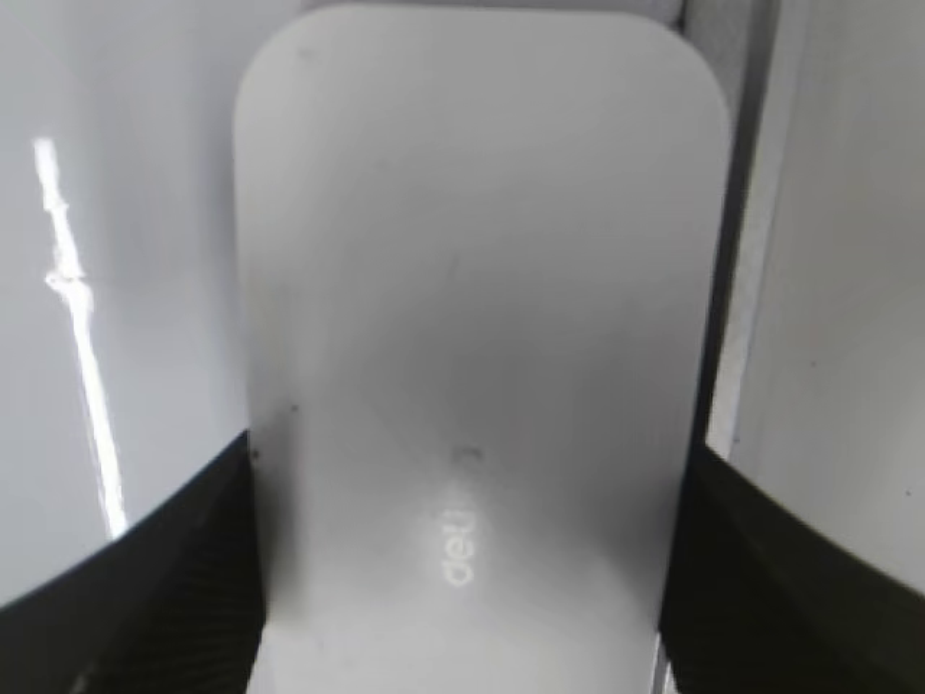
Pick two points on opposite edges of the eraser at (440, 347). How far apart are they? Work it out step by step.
Actual size ≈ 5.9 cm
Endpoints: (250, 347), (701, 347)
Apparent size = 701 − 250 = 451 px
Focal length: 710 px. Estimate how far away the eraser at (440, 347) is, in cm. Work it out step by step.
Distance = focal length × actual size ÷ apparent size = 710 × 5.9 ÷ 451 = 9.3 cm
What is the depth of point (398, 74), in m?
0.08
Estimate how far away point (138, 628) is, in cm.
6.7
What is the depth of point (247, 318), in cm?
9.2
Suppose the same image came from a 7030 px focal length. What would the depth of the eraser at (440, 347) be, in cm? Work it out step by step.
Distance = focal length × actual size ÷ apparent size = 7030 × 5.9 ÷ 451 = 92.0 cm
